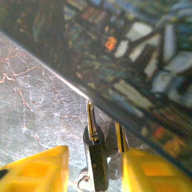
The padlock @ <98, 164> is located 11 mm from the end effector's fingertips.
